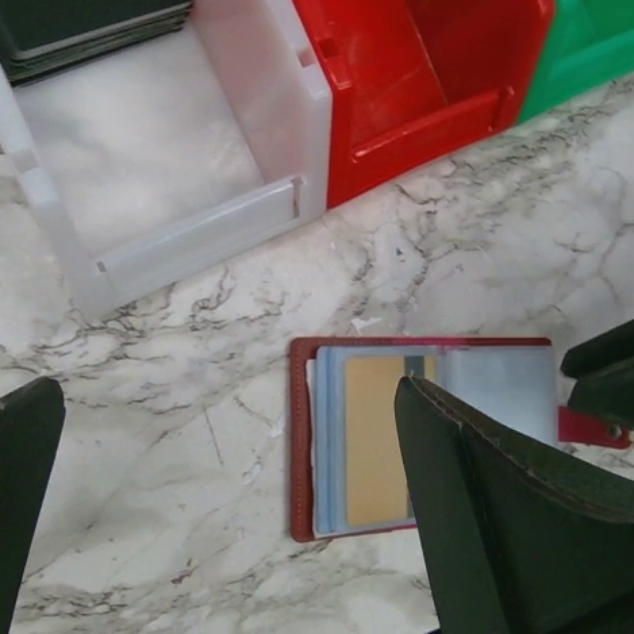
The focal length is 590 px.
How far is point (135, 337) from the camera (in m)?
0.28
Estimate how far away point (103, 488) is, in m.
0.27
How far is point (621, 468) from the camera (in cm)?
36.4
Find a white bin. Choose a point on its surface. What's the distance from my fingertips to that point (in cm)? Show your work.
Where the fingertips would meet: at (231, 391), depth ≈ 14.9 cm
White bin: at (164, 143), depth ≈ 28.4 cm
Forward = object depth - fingertip depth = 28.4 - 14.9 = 13.5 cm
Right of the fingertips ≈ -3.9 cm
Down from the fingertips ≈ -10.3 cm
Straight-line distance = √(forward² + right² + down²) = √(13.5² + (-3.9)² + (-10.3)²) = 17.4 cm
